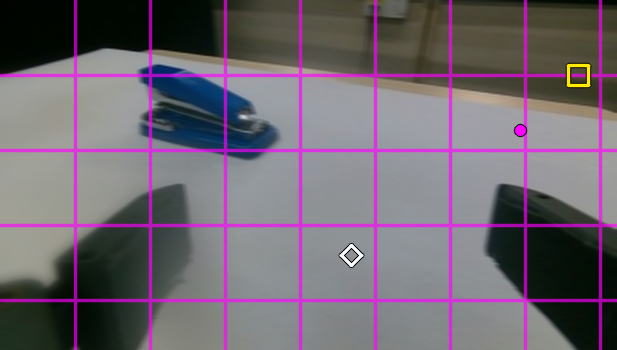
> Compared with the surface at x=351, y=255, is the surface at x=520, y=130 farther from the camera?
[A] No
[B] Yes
B
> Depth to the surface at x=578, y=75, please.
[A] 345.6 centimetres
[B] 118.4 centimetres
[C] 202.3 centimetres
B
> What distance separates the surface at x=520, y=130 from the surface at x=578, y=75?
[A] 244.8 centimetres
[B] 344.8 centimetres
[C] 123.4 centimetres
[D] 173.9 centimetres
C
